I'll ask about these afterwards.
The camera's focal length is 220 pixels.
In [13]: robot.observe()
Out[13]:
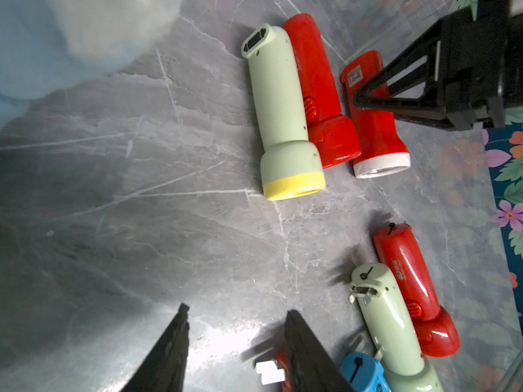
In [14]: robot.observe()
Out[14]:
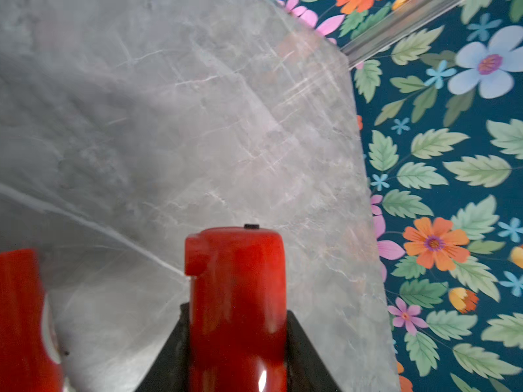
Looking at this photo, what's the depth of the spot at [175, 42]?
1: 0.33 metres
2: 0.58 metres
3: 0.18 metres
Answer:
3
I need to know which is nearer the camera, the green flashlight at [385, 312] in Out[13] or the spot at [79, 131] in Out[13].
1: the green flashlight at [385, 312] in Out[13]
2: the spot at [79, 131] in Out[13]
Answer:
2
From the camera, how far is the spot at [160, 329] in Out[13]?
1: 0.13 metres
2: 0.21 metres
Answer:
1
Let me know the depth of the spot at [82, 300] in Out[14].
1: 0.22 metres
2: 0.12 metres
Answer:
2
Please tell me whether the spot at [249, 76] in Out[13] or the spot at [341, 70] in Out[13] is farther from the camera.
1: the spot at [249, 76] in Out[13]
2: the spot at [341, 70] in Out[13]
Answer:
2
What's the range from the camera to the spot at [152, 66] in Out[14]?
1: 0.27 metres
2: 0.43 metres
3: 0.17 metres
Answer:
3
